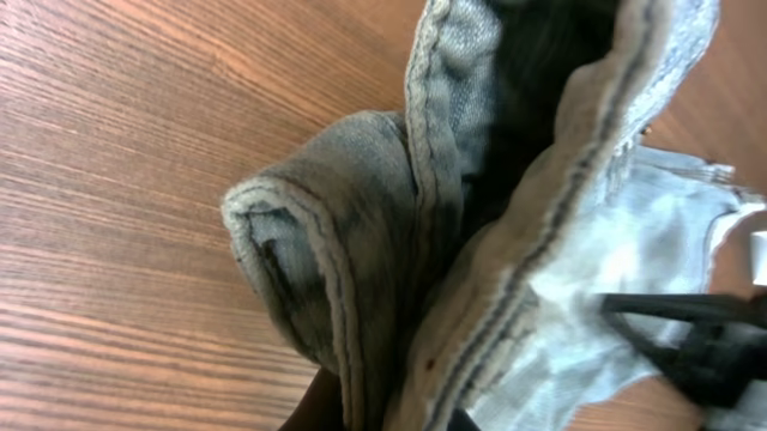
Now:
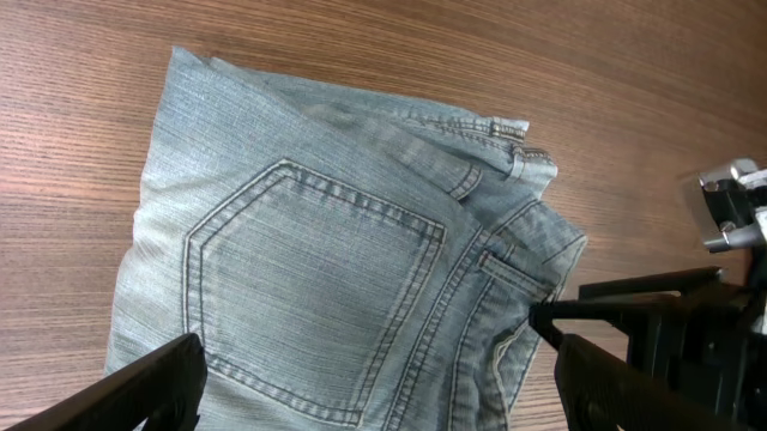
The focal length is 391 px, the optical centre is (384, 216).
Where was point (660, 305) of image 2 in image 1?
moved
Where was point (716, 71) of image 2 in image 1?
out of view
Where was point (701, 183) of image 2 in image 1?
moved
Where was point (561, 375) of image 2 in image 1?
on the gripper
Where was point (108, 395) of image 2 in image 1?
on the gripper
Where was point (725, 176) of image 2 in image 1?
moved
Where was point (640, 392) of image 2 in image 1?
on the gripper
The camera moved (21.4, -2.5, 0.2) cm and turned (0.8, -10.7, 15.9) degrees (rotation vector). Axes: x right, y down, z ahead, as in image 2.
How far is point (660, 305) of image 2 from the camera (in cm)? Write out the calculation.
Same point in image 1: it moved, so can't triangulate
Estimated depth ≈ 17.0 cm
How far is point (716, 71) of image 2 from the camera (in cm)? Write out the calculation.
Same point in image 1: out of view, so can't triangulate
Estimated depth ≈ 38.9 cm
